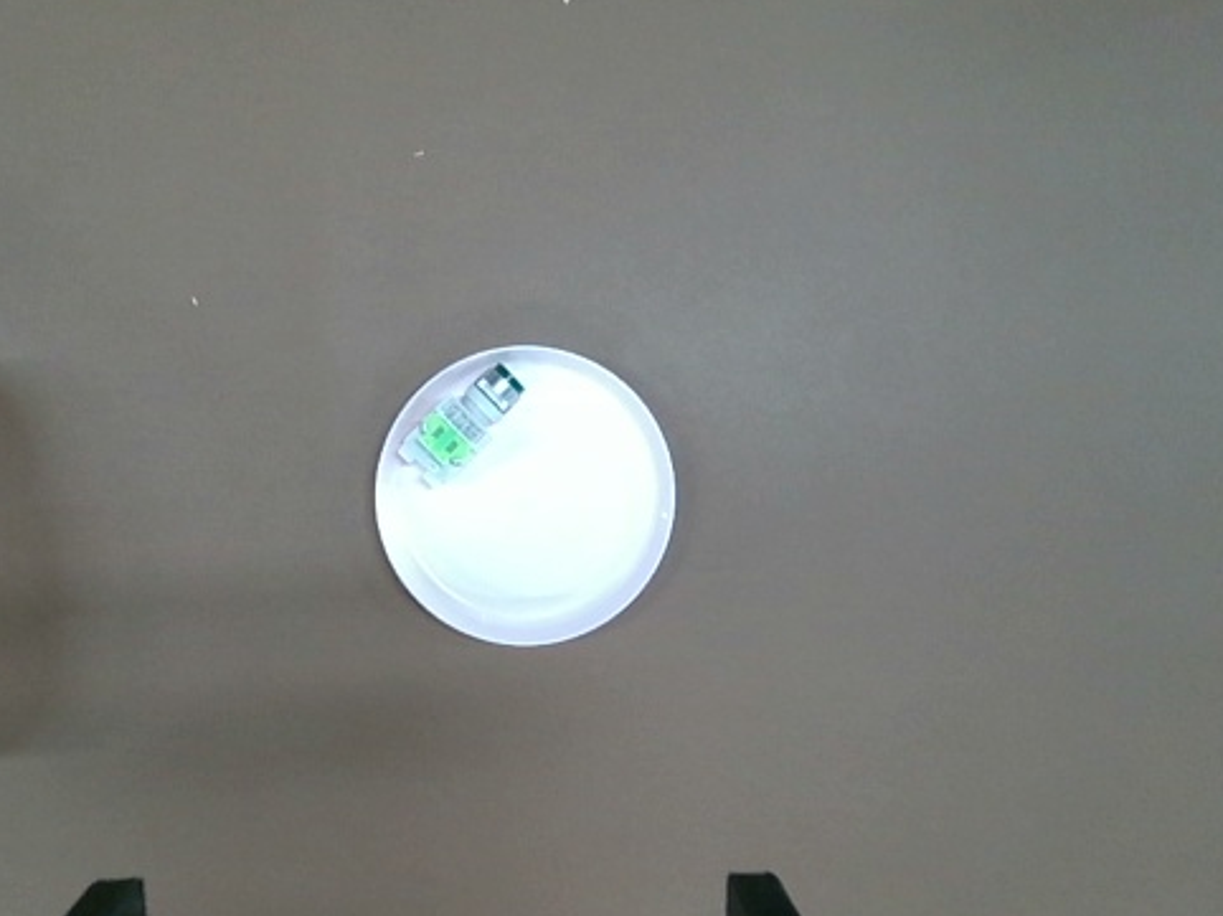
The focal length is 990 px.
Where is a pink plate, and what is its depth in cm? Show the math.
Location: (562, 546)
Edges: (374, 496), (676, 496)
Apparent size = 676 - 374 = 302 px
Physical size ≈ 18.7 cm
Depth = focal length · physical size / apparent size = 990 · 18.7 / 302 = 61.3 cm
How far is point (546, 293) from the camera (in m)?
0.61
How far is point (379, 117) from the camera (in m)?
0.60
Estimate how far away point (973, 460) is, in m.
0.61
